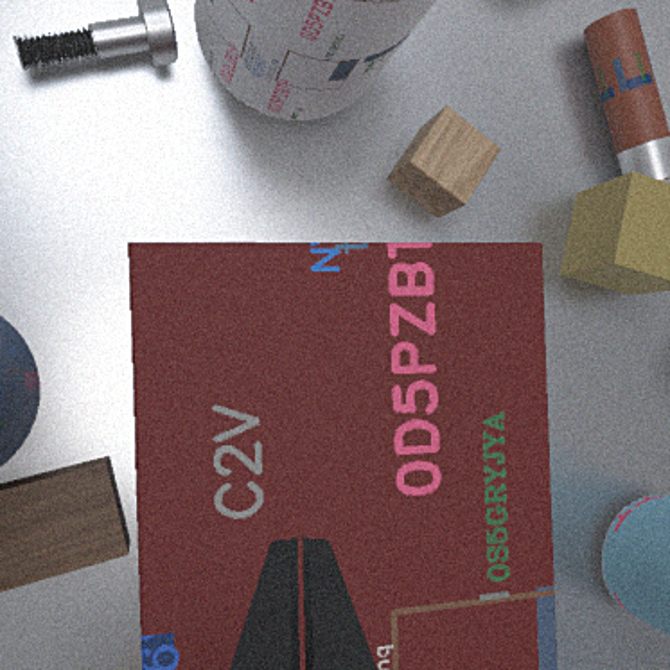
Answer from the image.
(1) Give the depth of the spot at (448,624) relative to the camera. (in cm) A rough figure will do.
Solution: 21 cm
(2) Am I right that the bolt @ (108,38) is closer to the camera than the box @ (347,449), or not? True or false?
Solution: false
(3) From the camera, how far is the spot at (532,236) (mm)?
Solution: 295 mm
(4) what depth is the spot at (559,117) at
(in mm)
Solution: 300 mm
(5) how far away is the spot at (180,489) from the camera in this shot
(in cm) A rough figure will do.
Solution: 19 cm
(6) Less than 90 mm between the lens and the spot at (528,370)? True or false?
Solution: false
